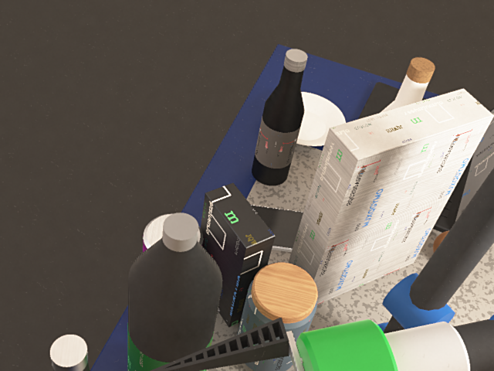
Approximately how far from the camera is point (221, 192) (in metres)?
0.763

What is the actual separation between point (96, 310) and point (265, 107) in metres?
0.891

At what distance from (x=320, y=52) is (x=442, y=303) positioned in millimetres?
1931

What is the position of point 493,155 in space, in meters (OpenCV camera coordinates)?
(0.397, -0.048, 1.025)

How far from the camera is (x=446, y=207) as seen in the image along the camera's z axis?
1.022 meters

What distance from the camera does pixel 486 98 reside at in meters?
2.458

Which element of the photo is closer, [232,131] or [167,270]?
[167,270]

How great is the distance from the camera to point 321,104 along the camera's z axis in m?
1.157

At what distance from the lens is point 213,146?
206.8 centimetres

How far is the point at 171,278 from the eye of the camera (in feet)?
1.814

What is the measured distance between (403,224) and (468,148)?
0.430 ft

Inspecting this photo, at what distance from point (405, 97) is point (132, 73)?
161.6cm

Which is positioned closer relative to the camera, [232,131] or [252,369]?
[252,369]

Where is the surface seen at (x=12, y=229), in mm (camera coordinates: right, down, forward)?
(-638, 121, 1736)

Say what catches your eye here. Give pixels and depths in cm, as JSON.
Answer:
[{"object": "box", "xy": [384, 189], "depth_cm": 73.5}, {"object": "bottle", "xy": [172, 297], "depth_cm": 55.8}]

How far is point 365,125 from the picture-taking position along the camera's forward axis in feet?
2.286

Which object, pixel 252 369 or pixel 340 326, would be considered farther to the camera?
pixel 252 369

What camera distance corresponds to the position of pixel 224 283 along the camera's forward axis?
2.619 feet
